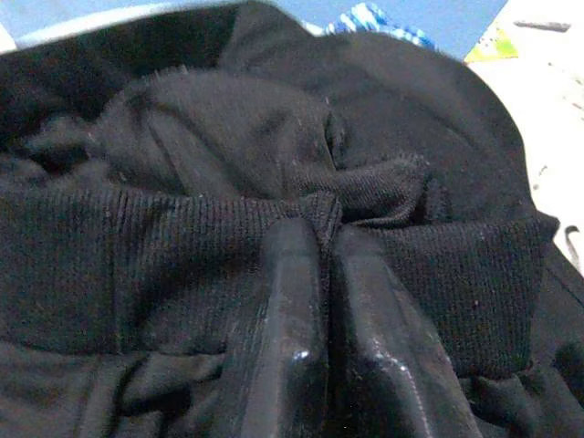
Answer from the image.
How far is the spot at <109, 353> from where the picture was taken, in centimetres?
Close to 9.7 centimetres.

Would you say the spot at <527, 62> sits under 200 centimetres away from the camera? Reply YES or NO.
YES

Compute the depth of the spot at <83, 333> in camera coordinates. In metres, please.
Around 0.095 metres.

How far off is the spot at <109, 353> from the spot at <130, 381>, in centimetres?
Around 1.0 centimetres, point to point.

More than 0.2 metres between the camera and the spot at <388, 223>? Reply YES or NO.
NO

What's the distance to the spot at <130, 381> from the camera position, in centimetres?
Somewhere near 9.3 centimetres.

